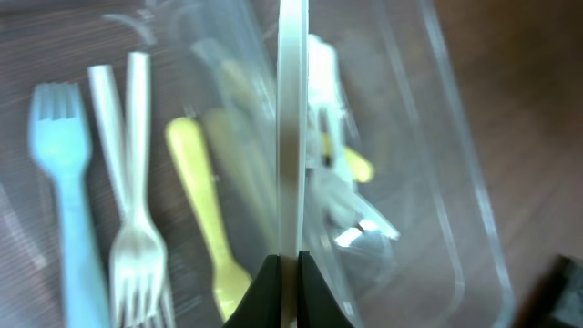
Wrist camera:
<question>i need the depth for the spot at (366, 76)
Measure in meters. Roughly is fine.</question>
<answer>0.29 meters</answer>
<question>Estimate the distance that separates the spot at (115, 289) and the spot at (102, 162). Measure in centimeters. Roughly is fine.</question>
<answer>8 centimeters</answer>
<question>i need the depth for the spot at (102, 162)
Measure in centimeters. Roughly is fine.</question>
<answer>18 centimeters</answer>
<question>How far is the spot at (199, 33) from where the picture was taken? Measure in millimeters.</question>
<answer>216 millimeters</answer>
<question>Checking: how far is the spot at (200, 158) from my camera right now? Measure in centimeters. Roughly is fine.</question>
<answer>21 centimeters</answer>
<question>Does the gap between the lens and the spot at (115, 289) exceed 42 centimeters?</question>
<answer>no</answer>
